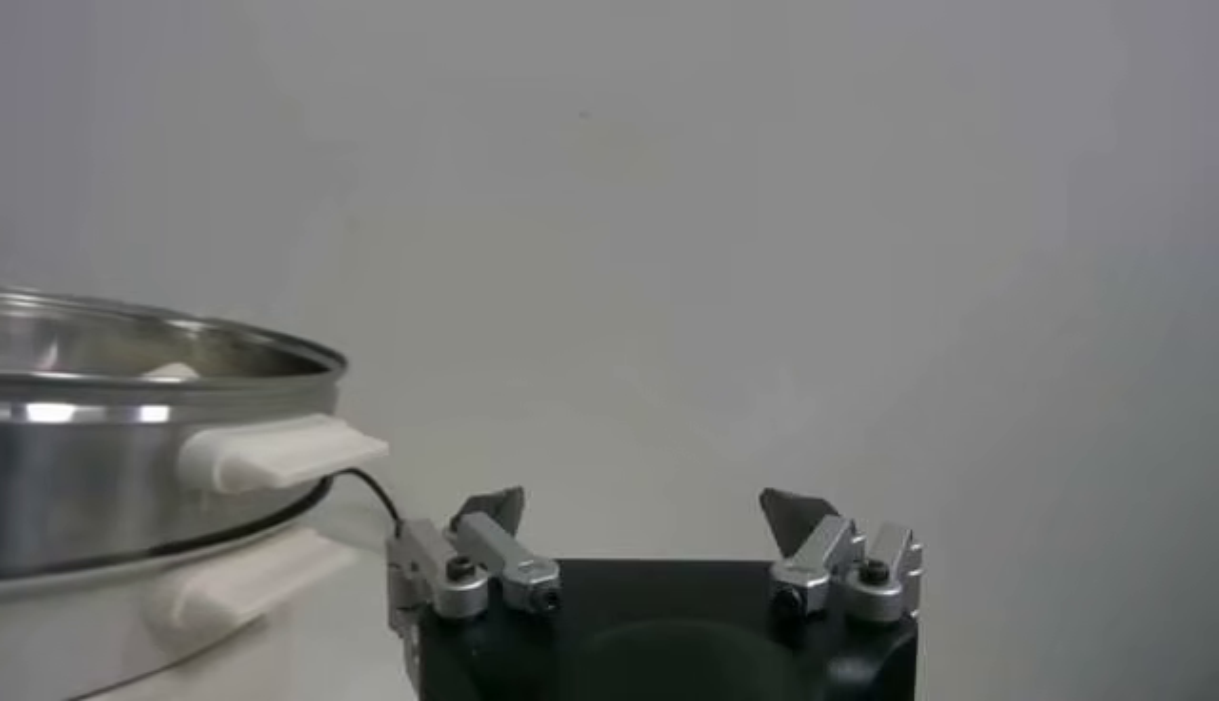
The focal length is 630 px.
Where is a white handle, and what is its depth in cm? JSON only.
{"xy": [277, 454], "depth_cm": 25.7}
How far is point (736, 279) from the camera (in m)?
0.552
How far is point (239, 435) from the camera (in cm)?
25.7
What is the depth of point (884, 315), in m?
0.521
